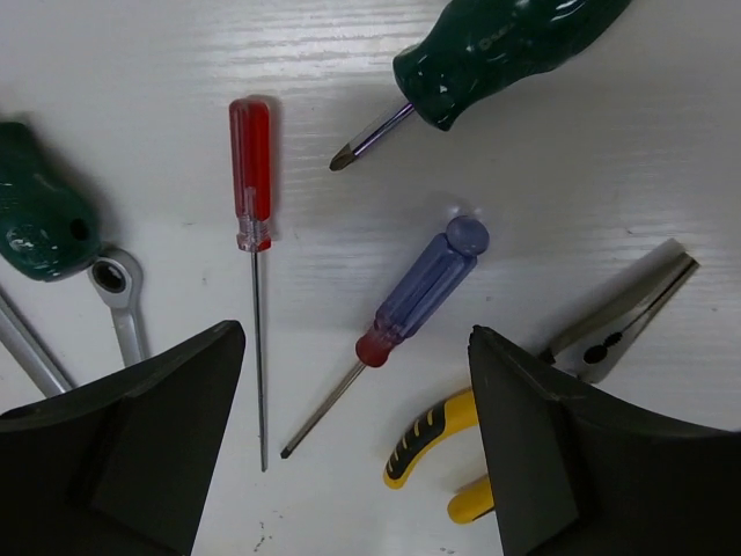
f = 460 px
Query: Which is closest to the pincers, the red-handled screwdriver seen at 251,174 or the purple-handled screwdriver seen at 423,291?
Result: the purple-handled screwdriver
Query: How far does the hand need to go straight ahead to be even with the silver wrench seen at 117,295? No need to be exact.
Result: 40 millimetres
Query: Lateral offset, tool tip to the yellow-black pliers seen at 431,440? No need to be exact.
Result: right by 33 millimetres
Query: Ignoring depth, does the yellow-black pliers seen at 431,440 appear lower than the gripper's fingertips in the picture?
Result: yes
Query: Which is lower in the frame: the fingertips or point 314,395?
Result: point 314,395
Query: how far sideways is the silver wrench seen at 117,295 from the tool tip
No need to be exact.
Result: left by 106 millimetres
